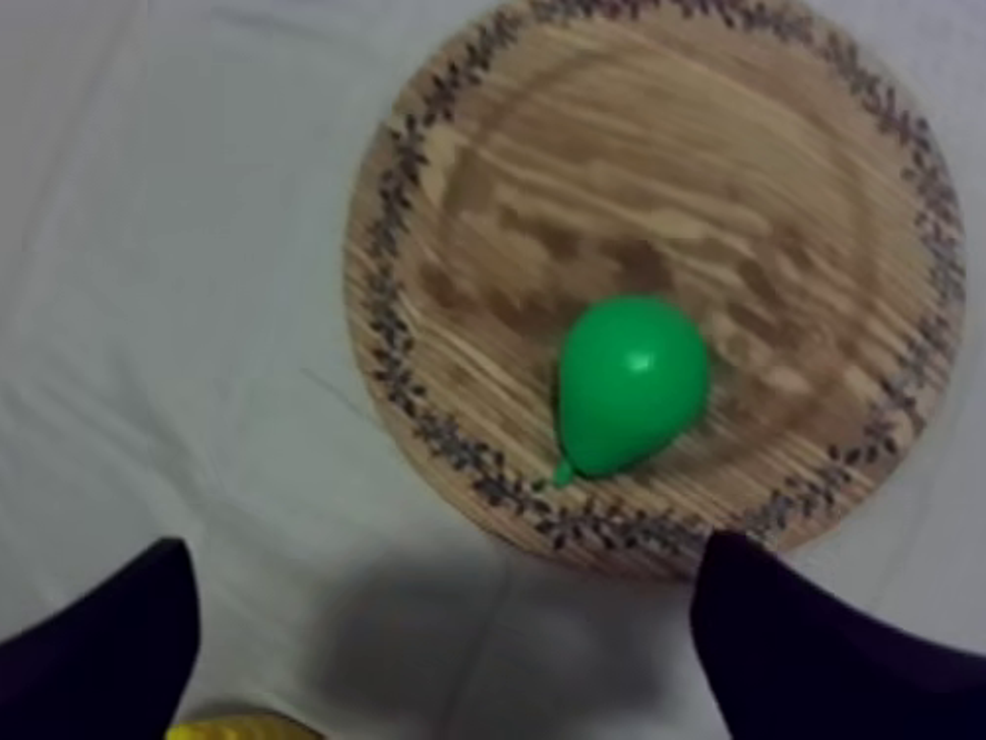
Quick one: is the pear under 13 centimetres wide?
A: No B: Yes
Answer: B
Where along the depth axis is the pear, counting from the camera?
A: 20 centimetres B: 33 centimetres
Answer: B
